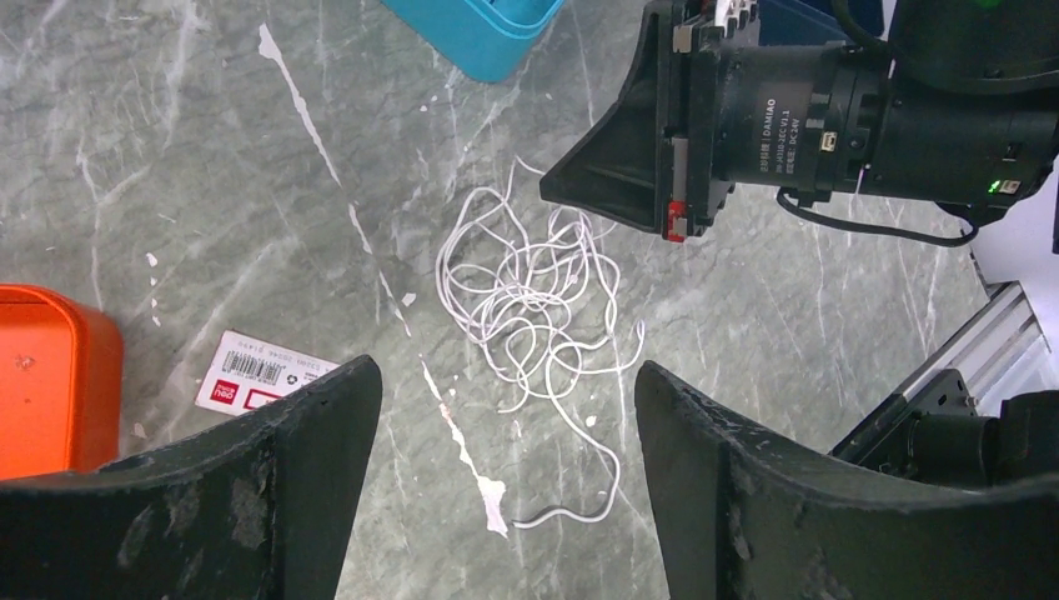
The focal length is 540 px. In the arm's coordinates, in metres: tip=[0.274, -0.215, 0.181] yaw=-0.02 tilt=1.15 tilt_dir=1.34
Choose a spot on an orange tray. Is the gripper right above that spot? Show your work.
Orange tray: at (49, 390)
Going straight down, the gripper lands at: (383, 391)
Error right in the picture ≈ -0.149 m
Error up in the picture ≈ -0.005 m
Picture right, in the arm's axes = (cos(yaw), sin(yaw)) = (cos(-0.02), sin(-0.02)) = (1.000, -0.020)
Picture up, in the arm's axes = (-sin(yaw), cos(yaw)) = (0.020, 1.000)
Move = error right × picture right + error up × picture up = -0.149 × (1.000, -0.020) + (-0.005) × (0.020, 1.000) = (-0.149, -0.002) m
Goal = tip + move = (0.274, -0.215) + (-0.149, -0.002) = (0.125, -0.217) m
Distance to move = √((-0.149)² + (-0.002)²) = 0.149 m
Lined up (within 0.02 m)? 0.149 ≥ 0.02, so no
